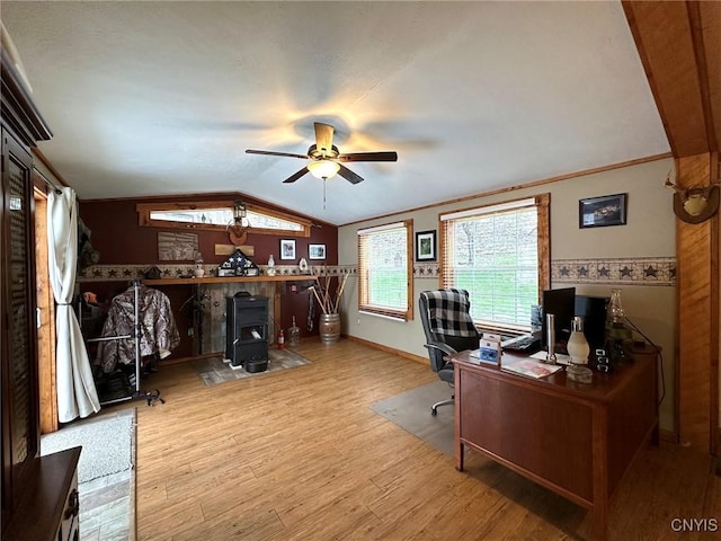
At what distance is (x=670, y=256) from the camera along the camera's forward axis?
2.34 meters

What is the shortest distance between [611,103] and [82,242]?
463 cm

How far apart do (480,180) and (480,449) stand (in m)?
2.48

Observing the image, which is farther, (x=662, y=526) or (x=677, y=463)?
(x=677, y=463)

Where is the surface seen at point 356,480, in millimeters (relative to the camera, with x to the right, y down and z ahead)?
(-25, 1328, 1968)

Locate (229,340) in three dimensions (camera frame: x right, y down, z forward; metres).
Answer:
(-1.81, 0.97, 4.30)

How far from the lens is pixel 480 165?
2920 mm

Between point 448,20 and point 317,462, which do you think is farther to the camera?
point 317,462

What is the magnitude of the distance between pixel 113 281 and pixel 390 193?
3.70m

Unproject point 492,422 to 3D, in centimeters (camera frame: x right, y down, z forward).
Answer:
(80, 92, 189)

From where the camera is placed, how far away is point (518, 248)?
130 inches

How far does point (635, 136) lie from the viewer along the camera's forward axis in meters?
2.21

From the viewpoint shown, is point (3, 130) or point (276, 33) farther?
point (276, 33)

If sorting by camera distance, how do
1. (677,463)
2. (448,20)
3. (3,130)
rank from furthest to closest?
(677,463), (448,20), (3,130)

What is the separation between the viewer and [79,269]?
11.5 feet

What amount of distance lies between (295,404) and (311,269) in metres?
2.84

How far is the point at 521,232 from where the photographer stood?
328cm

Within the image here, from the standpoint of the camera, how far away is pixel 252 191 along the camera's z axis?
14.8 ft

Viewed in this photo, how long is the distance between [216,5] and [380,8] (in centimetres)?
68

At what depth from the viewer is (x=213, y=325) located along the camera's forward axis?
468 cm

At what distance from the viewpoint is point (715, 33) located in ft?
4.50

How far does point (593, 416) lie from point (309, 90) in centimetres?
238

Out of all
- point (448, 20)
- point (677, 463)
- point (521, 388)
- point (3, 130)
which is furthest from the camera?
point (677, 463)
